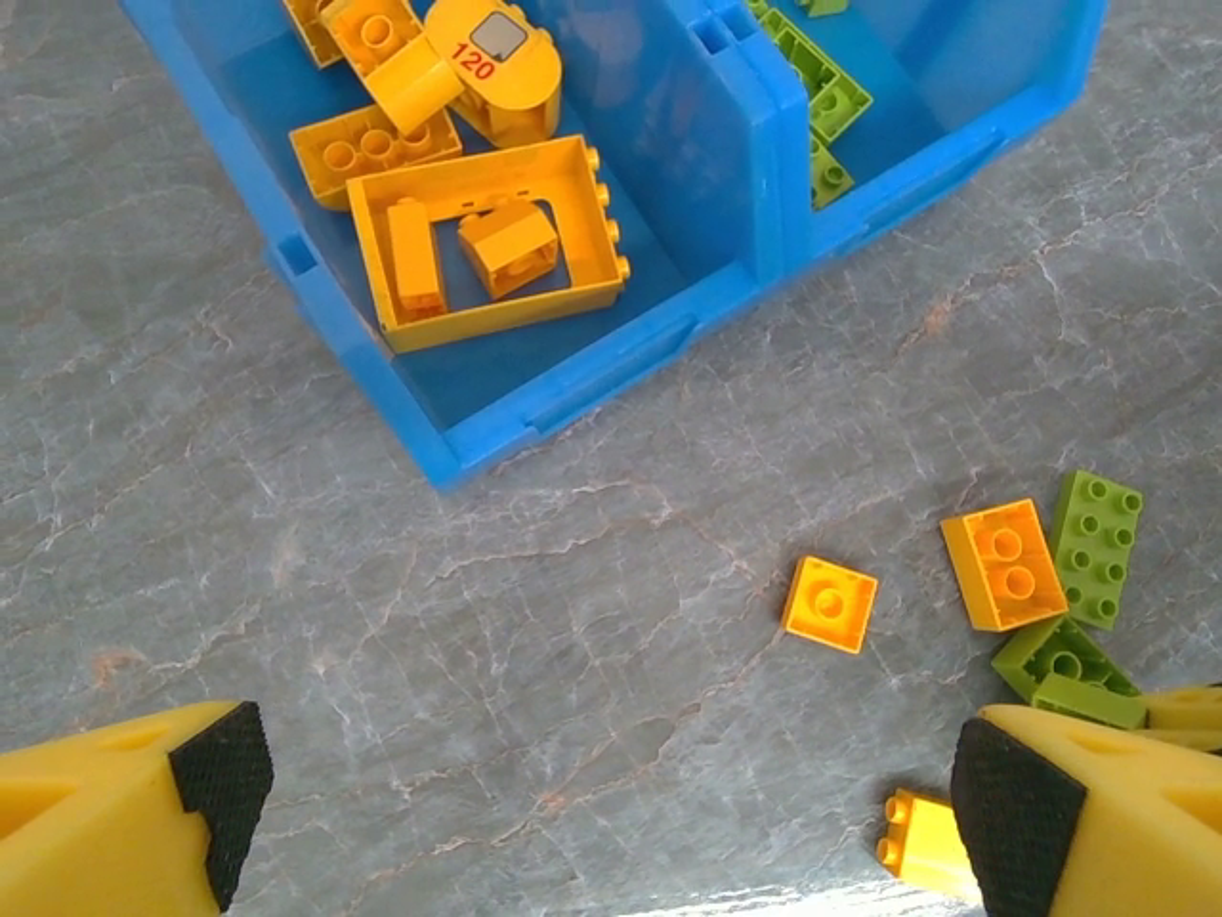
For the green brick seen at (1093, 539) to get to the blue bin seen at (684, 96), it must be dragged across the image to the left.
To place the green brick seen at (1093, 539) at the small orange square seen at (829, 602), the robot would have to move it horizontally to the left in the image.
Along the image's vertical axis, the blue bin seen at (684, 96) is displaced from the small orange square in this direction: up.
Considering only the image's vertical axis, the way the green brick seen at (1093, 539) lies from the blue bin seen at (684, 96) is down.
